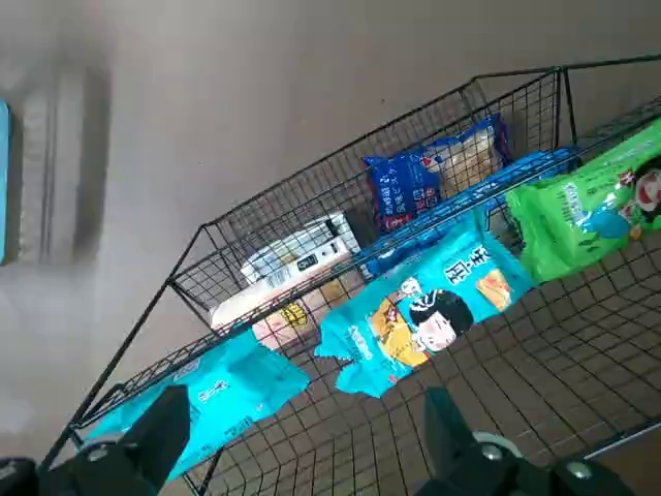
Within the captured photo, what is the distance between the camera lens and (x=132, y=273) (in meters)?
0.595

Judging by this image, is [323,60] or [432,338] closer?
[432,338]

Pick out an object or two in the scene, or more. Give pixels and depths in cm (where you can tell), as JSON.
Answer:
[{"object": "teal chip bag", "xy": [419, 320], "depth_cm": 20.1}, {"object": "wire rack", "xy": [516, 350]}]

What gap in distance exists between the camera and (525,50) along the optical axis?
1.786 feet

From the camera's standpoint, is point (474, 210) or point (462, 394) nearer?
point (474, 210)

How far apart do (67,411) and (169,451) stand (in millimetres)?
653

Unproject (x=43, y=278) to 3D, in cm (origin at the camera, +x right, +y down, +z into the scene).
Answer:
(-43.5, 4.3, 59.9)

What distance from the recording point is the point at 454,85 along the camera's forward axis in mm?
553

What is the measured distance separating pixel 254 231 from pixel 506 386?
44.5 cm

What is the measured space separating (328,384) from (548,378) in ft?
1.094

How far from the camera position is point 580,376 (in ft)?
1.958

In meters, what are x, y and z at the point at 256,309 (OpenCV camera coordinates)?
(-0.073, 0.058, 0.388)

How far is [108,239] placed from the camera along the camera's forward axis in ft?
1.934

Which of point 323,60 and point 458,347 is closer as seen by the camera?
point 323,60

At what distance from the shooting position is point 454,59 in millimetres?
548

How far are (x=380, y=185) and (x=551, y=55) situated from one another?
30.0cm

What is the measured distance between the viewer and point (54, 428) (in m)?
0.630

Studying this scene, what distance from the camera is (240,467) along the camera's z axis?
0.625m
